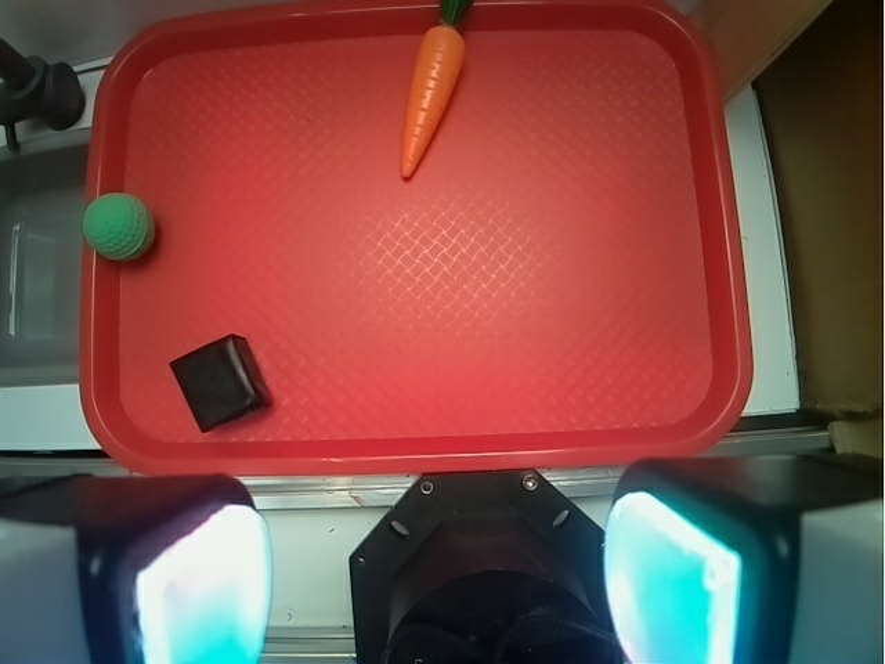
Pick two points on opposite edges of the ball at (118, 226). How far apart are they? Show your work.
Real span ≈ 4.2 cm
Endpoints: (83, 226), (154, 226)
Span in pixels = 154 − 83 = 71 px
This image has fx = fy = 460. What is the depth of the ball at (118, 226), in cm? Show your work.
Depth = focal length × real span / span in pixels = 460 × 4.2 / 71 = 27.2 cm
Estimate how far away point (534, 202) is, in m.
0.287
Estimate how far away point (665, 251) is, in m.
0.284
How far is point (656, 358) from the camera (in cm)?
27.8
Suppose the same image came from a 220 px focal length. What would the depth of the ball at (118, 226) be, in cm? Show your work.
Depth = focal length × real span / span in pixels = 220 × 4.2 / 71 = 13.0 cm
